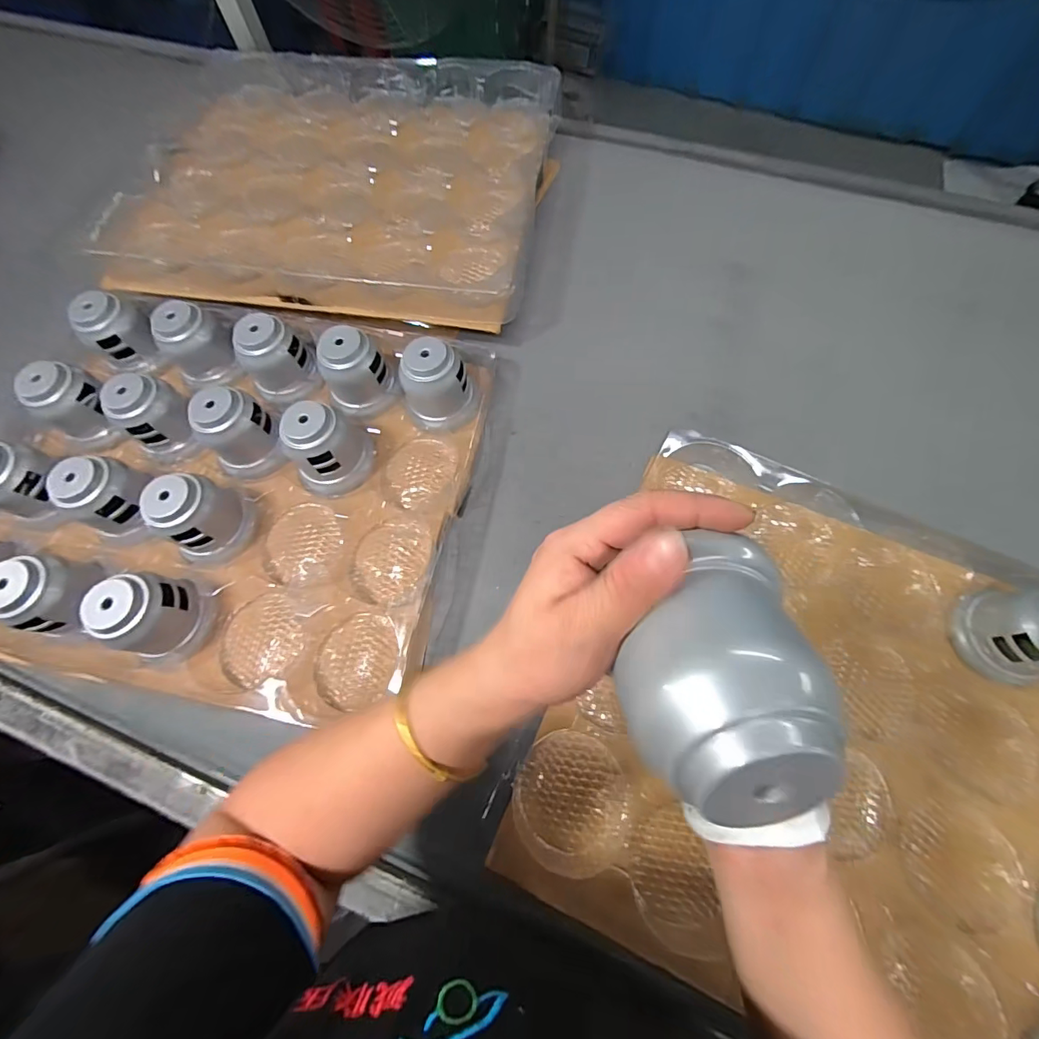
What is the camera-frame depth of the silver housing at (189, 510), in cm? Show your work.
Opposite edges: (141, 515), (250, 515)
Actual size parallel to the image plane ≈ 11.2 cm
Apparent size = 250 - 141 = 109 px
Focal length ≈ 460 px
Distance from the camera = focal length × actual size / apparent size = 460 × 11.2 / 109 = 47.3 cm
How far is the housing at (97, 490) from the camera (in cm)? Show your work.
Opposite edges: (45, 479), (140, 521)
Actual size parallel to the image plane ≈ 10.8 cm
Apparent size = √((140 - 45)² + (521 - 479)²) = 104 px
Distance from the camera = focal length × actual size / apparent size = 460 × 10.8 / 104 = 47.8 cm
